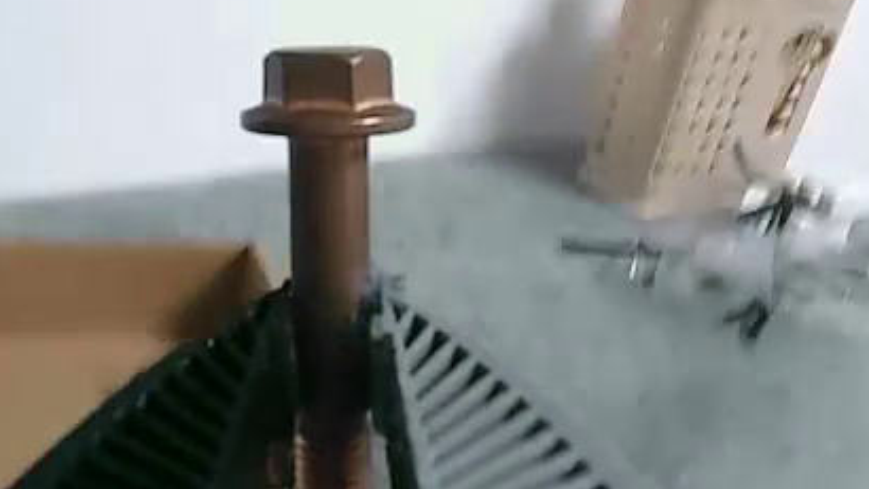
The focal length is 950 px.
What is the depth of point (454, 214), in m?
0.61
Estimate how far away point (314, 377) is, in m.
0.13
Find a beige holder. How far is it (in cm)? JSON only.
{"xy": [715, 68], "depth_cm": 62.3}
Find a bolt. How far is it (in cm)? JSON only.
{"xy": [329, 96], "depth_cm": 12.6}
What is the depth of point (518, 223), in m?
0.62
